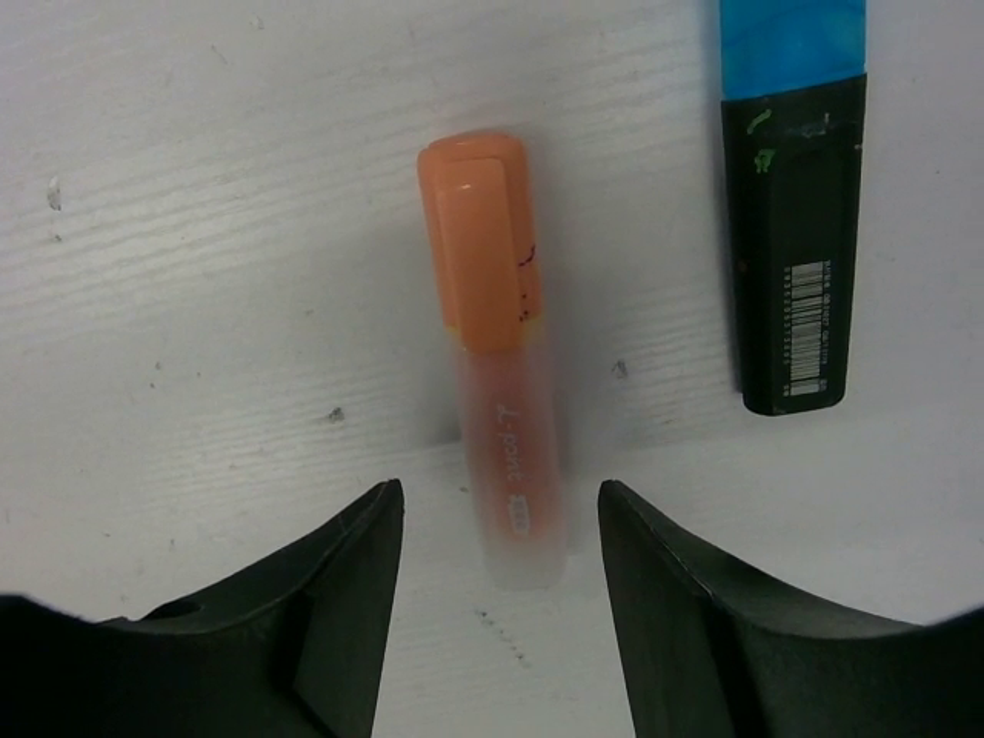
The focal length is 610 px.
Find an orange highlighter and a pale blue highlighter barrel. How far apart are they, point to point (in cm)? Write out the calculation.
Orange highlighter: pixel (472, 176), depth ~ 12.1 cm
Pale blue highlighter barrel: pixel (780, 45), depth ~ 11.4 cm
Difference in the image plane ~ 6.3 cm
Depth difference = 12.1 - 11.4 = 0.7 cm
Total distance = sqrt(difference in the image plane**2 + depth difference**2) = sqrt(6.3**2 + 0.7**2) = 6.3 cm
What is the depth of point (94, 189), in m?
0.142
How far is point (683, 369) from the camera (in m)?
0.156
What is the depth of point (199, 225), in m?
0.145
